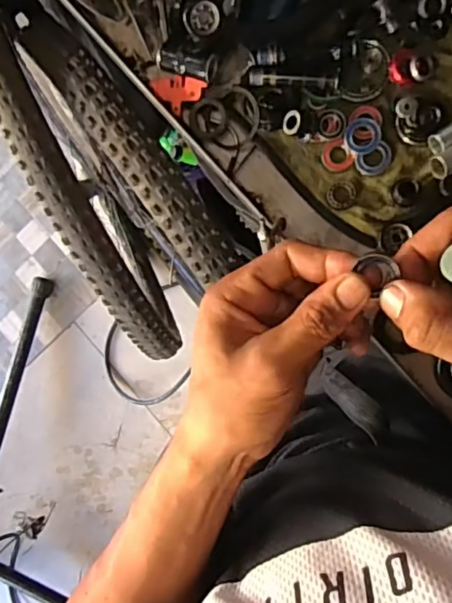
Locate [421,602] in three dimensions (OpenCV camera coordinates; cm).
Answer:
(8.8, 13.8, 25.2)

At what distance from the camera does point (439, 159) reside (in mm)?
479

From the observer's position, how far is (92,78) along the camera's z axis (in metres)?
0.745

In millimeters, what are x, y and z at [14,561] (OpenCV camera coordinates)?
(-549, 679, 1402)

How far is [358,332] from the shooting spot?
314 mm

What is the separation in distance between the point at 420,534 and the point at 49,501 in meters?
1.319

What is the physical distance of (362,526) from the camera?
0.310 metres

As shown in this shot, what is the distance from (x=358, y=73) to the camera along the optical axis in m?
0.509

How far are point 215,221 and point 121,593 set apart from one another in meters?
0.511

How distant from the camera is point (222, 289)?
0.306m

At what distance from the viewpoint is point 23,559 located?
141.3 cm

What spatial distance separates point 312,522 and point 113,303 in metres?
0.543

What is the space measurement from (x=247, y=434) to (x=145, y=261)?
1.096 meters

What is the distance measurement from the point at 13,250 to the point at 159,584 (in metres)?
1.253

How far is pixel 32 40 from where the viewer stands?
0.810 meters

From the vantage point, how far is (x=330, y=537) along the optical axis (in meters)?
0.316

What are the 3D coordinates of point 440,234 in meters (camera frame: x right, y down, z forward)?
(0.100, -0.029, 0.277)

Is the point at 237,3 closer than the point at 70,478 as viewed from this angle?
Yes

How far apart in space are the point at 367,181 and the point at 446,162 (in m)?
0.064
